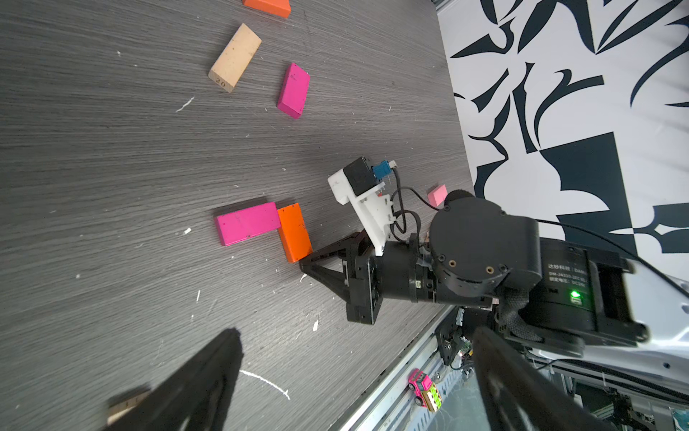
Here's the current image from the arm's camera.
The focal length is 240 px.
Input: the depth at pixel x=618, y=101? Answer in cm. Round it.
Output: Somewhere near 53 cm.
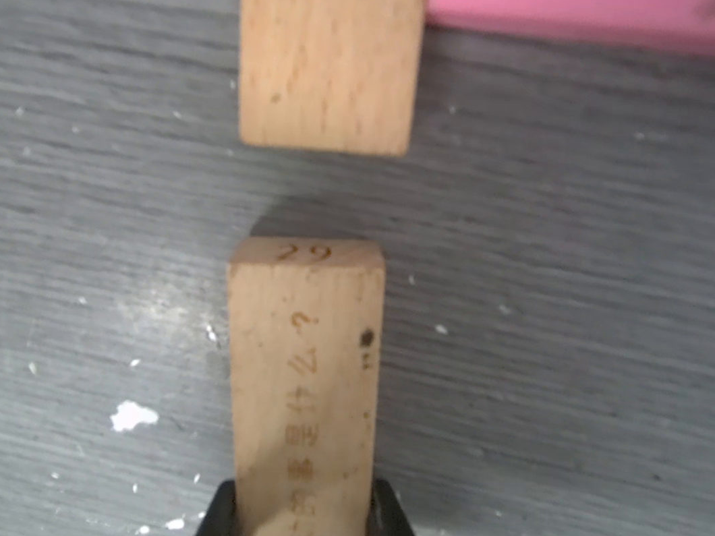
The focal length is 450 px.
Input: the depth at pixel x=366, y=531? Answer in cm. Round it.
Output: Somewhere near 9 cm.
